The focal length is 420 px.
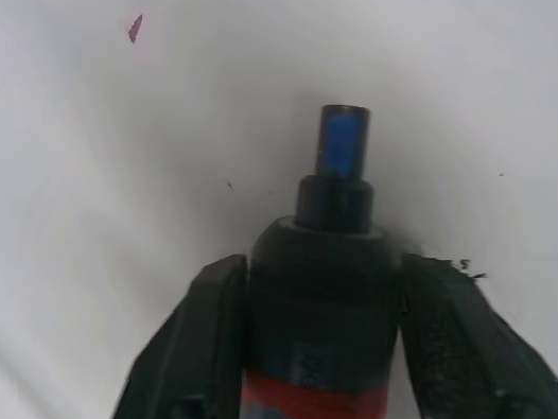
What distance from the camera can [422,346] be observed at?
0.08 meters

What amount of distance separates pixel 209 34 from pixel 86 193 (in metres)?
0.06

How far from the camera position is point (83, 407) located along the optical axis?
13.3cm

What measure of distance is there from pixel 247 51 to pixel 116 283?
7.5 centimetres

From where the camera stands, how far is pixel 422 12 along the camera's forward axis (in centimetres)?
9.4

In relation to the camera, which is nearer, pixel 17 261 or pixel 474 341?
pixel 474 341

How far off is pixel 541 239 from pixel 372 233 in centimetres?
3.9

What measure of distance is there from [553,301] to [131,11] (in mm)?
126

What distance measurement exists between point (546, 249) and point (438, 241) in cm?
2.5

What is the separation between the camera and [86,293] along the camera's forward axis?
126 millimetres

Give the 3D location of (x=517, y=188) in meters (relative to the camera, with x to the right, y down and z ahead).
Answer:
(0.054, -0.005, 0.093)

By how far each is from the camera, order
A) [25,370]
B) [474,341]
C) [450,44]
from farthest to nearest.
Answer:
[25,370] → [450,44] → [474,341]

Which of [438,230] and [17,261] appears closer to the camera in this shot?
[438,230]

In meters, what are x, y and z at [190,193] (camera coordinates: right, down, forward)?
(-0.023, -0.004, 0.112)

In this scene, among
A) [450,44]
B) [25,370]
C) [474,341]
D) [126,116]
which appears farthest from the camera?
[25,370]

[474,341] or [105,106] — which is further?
[105,106]

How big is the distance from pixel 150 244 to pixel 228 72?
0.05 metres

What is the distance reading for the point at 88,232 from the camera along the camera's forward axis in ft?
0.40

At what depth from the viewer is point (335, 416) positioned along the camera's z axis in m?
0.08

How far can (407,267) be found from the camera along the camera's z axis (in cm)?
9.3

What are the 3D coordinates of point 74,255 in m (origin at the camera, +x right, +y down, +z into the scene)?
(-0.061, 0.014, 0.125)

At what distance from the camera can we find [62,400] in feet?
0.44

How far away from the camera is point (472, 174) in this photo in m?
0.09
